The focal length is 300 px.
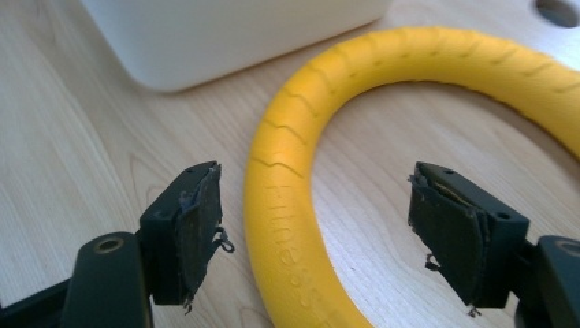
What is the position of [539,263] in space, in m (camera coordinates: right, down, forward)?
(0.052, 0.021, 0.061)

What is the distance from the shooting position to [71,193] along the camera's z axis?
194 millimetres

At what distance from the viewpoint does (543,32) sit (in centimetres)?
29.1

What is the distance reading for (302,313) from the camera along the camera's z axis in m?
0.15

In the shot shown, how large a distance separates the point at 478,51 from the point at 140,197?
26.7cm

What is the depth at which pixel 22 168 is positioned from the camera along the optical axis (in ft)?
0.65

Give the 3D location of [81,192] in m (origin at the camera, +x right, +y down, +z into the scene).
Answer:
(-0.137, 0.019, 0.195)

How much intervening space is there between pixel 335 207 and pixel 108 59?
0.22m

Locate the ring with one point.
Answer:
[287,170]

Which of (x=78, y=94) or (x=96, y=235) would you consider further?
(x=78, y=94)

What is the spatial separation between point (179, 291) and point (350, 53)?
0.653ft

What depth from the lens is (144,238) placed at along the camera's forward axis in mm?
68

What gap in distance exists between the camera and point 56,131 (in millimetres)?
212

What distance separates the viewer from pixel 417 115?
0.784 feet

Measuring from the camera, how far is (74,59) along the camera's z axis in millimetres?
240

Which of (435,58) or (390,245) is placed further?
(435,58)

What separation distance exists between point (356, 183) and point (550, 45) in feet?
0.82

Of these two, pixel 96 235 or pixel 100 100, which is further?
pixel 100 100
